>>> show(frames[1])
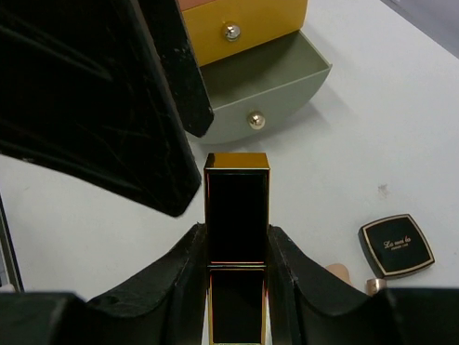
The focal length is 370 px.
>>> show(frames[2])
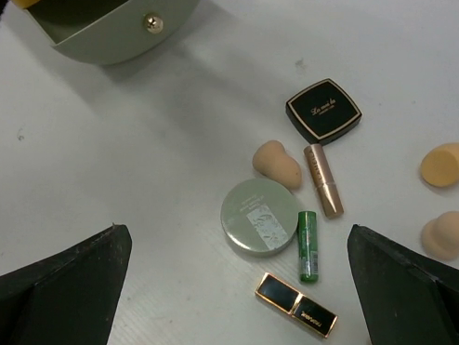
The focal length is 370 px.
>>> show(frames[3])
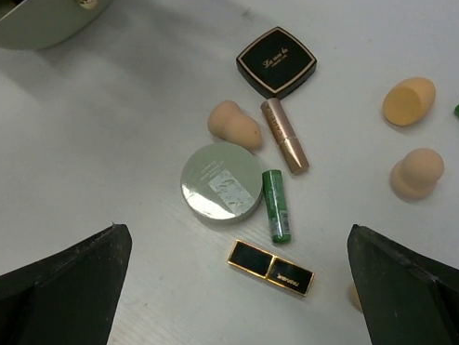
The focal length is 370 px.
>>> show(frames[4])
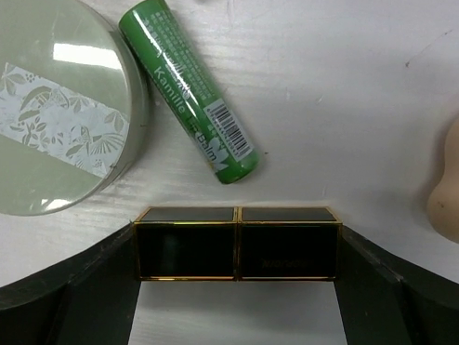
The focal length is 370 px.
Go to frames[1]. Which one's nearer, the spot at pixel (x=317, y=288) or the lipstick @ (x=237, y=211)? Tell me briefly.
the spot at pixel (x=317, y=288)
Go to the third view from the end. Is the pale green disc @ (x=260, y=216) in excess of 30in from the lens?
no
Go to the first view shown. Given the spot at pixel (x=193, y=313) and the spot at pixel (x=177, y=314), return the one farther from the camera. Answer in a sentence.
The spot at pixel (x=193, y=313) is further.
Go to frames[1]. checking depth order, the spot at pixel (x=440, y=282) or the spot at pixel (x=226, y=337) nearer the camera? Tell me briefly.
Closer: the spot at pixel (x=226, y=337)
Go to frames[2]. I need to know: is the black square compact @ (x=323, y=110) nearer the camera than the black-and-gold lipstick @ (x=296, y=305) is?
no
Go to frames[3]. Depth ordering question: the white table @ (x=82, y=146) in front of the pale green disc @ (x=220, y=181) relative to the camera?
no
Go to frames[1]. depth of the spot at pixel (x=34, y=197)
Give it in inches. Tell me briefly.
Maybe 19.3in.
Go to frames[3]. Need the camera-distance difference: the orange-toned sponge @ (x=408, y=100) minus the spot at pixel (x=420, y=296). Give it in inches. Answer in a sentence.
It's 10.0in deeper.
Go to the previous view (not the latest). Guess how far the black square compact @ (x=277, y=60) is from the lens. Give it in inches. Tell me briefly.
Looks like 15.0in.
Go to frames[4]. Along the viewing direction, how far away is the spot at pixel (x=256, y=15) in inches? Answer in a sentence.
Its depth is about 5.4in.
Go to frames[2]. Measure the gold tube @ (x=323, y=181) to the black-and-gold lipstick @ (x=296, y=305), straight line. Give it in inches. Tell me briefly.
roughly 5.0in
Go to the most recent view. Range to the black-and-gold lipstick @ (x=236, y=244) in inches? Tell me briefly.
5.1in from the camera.
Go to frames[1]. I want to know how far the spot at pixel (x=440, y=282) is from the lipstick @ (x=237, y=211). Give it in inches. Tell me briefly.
Approximately 14.4in.
